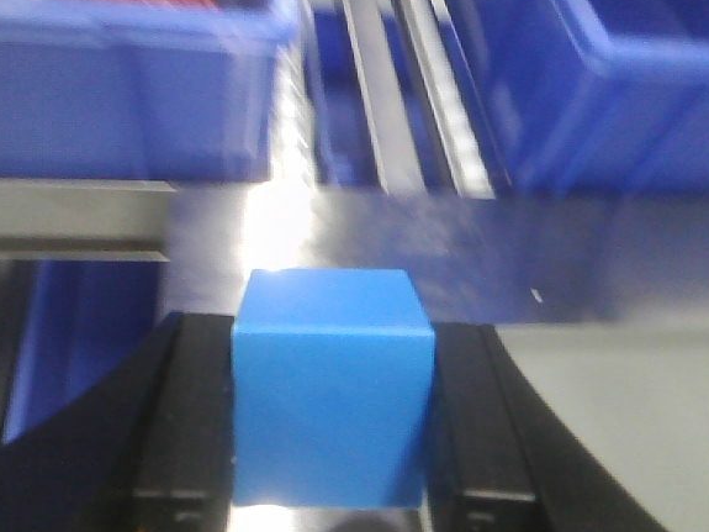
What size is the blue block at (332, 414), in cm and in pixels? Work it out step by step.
Real span: about 4.5 cm
Edges: (332, 270), (332, 505)
Apparent span = 505 - 270 = 235 px
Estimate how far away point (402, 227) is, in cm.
44.6
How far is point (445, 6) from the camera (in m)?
0.692
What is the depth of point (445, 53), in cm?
65.1
